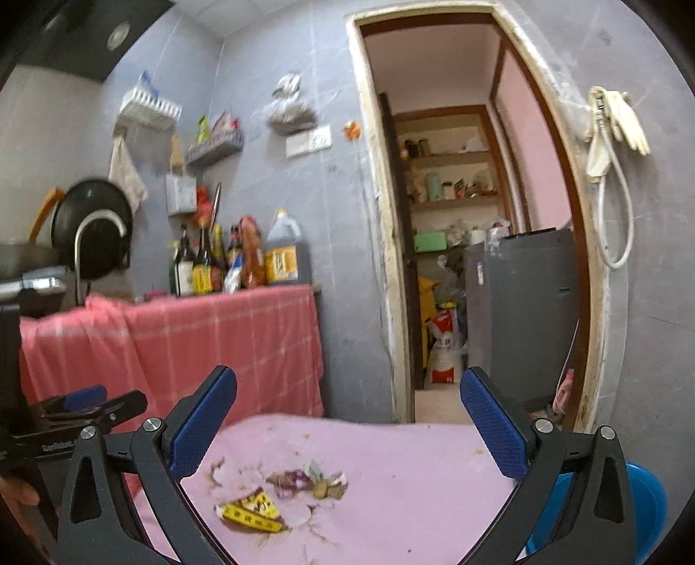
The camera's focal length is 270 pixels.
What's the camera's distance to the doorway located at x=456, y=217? Around 1.881m
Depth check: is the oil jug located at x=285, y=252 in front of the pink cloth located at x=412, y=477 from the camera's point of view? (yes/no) No
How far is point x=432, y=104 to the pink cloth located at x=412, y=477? Around 2.390m
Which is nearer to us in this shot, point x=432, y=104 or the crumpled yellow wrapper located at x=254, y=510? The crumpled yellow wrapper located at x=254, y=510
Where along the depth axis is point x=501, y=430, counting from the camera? Around 0.069m
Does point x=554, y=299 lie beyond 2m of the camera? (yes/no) No
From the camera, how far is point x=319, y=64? Around 0.787m
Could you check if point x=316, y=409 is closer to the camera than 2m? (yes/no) Yes
